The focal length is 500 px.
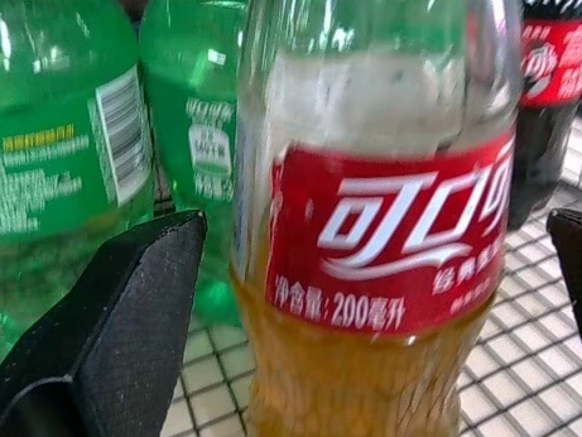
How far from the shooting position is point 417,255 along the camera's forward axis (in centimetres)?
8.1

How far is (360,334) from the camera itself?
0.288 ft

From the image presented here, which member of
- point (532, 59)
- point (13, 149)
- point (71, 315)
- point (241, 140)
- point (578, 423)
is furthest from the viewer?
point (532, 59)

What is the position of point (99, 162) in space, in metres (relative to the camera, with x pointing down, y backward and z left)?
(-0.014, -0.127, 0.047)

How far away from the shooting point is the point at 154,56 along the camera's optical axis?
0.427ft

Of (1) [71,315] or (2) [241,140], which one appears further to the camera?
(2) [241,140]

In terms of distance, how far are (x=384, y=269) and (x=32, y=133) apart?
0.084 meters

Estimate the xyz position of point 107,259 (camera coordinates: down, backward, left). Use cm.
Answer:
(0.6, -7.7, 2.7)

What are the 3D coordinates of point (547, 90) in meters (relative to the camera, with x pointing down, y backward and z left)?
(-0.052, -0.190, -0.103)

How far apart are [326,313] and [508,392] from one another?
0.356 ft

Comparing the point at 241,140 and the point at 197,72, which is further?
the point at 197,72

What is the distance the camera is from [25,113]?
0.113 m

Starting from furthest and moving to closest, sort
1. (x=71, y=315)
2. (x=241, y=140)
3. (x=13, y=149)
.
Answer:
(x=13, y=149) > (x=241, y=140) > (x=71, y=315)

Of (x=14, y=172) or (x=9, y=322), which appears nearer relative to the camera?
(x=14, y=172)

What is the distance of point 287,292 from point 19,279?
8.6 cm

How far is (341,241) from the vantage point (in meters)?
0.081

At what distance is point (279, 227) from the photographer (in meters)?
0.085

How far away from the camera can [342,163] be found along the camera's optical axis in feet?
0.250

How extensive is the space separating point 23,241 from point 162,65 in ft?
0.182

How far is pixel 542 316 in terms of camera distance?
0.190 m

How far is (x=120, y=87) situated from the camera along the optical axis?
0.128m

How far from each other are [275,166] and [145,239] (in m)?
0.024

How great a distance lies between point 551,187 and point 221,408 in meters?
0.170
